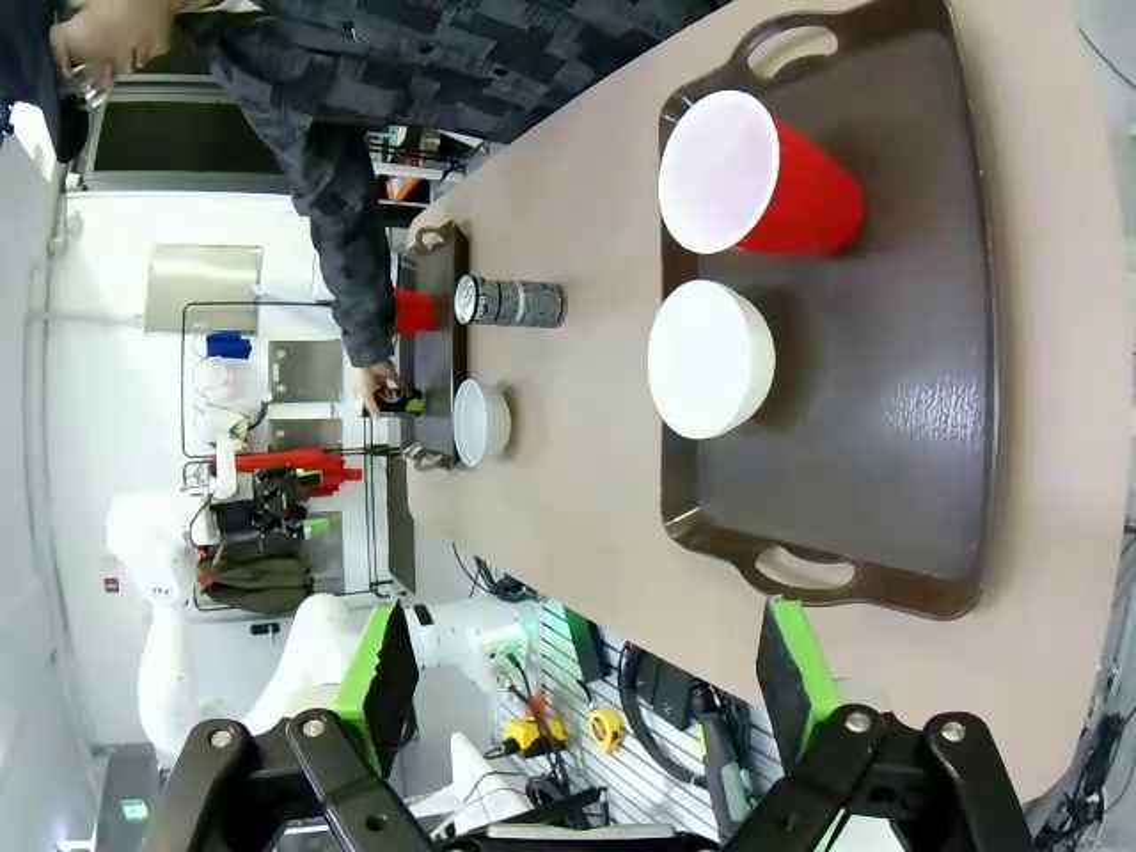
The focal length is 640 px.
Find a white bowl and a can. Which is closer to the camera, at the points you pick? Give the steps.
White bowl: at (712, 355), depth ~ 43.3 cm
Can: at (483, 300), depth ~ 65.2 cm
Comparison: 43.3 < 65.2
Closer: white bowl
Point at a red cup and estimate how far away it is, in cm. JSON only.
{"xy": [751, 185], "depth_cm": 34.0}
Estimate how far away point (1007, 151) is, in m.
0.283
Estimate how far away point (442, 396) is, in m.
1.017
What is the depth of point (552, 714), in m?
1.075
